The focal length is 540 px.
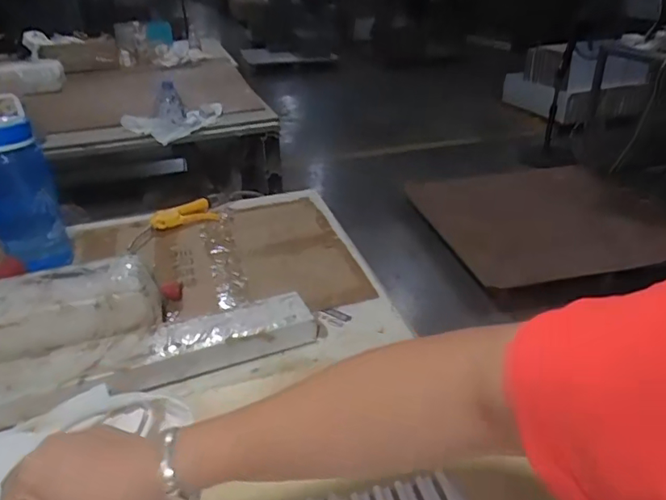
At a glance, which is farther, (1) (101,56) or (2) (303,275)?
(1) (101,56)

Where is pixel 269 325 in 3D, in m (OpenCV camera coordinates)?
(-0.083, 0.099, 0.702)

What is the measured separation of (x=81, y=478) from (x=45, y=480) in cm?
2.0

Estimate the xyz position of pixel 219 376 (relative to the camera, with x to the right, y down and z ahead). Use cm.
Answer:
(-14.1, 15.8, 67.5)

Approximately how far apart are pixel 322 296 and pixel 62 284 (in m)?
0.353

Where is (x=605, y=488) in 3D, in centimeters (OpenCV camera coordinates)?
(12.1, 10.6, 23.9)

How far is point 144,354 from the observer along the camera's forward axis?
2.133 ft

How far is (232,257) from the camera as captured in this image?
0.925 meters

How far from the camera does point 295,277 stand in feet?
2.794

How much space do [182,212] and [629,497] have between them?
953 millimetres

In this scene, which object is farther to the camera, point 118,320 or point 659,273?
point 659,273

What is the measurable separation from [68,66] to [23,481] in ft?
7.726

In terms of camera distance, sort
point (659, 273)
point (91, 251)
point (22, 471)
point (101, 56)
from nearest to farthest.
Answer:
point (22, 471)
point (91, 251)
point (659, 273)
point (101, 56)

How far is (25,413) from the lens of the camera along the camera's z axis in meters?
0.603

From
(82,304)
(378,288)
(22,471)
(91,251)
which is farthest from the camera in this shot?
(91,251)

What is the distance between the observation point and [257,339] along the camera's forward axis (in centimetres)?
68.3

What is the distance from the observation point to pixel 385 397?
33.2 cm

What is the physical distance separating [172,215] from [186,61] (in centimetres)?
164.2

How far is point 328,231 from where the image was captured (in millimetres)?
969

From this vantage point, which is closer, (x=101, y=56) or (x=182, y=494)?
(x=182, y=494)

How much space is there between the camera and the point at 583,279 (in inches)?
83.14

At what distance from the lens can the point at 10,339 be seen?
2.091ft

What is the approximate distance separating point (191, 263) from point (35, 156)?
0.967ft
